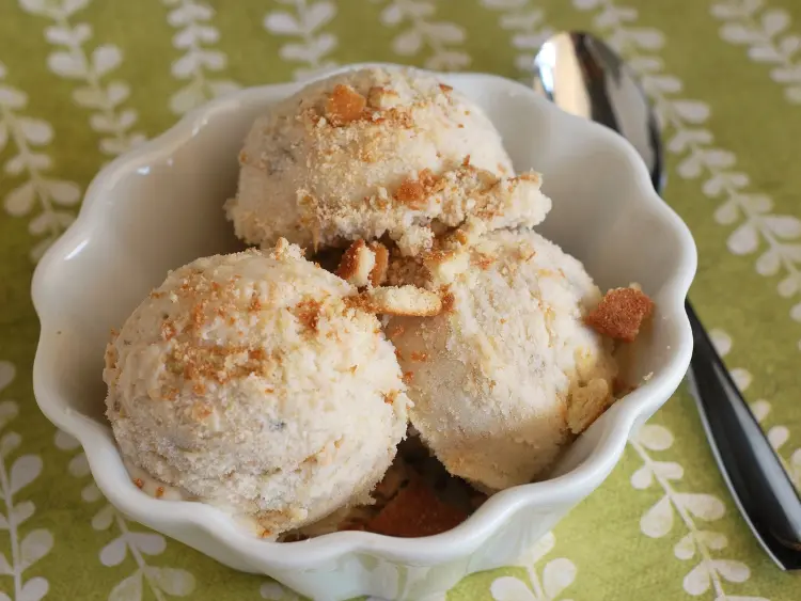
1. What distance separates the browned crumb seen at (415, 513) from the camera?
~24.1 cm.
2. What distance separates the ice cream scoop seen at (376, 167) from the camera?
~23.0 cm.
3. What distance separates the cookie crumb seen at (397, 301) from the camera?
~21.9 cm.
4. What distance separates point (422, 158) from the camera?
~23.2 cm.
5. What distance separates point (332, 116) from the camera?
~23.5 cm.
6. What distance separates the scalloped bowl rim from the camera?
~20.2 cm.
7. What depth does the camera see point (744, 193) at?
~29.8 cm.
